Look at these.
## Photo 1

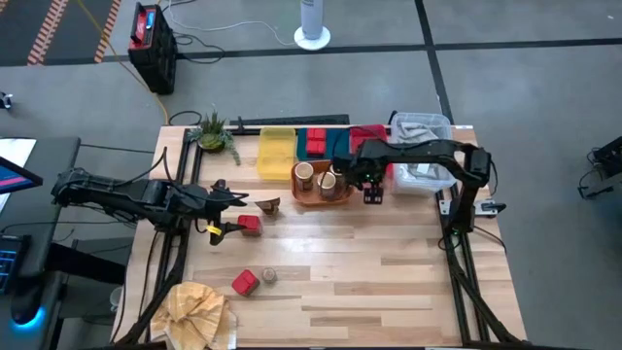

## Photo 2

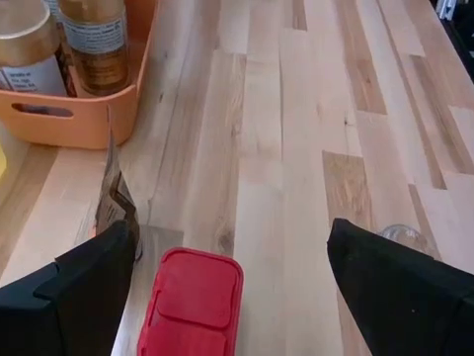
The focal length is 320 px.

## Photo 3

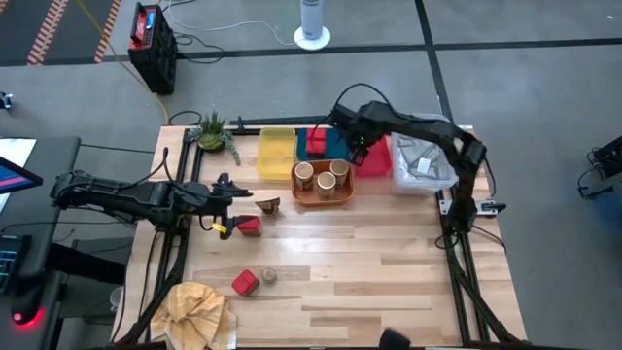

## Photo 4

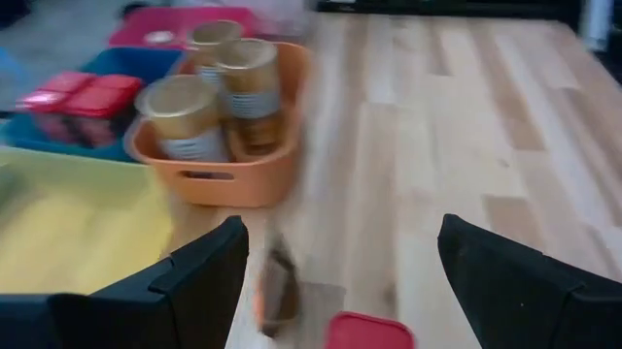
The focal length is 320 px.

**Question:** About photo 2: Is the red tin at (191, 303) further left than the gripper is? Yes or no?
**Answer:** Yes.

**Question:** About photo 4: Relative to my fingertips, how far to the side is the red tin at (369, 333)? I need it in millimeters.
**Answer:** Right 20 mm.

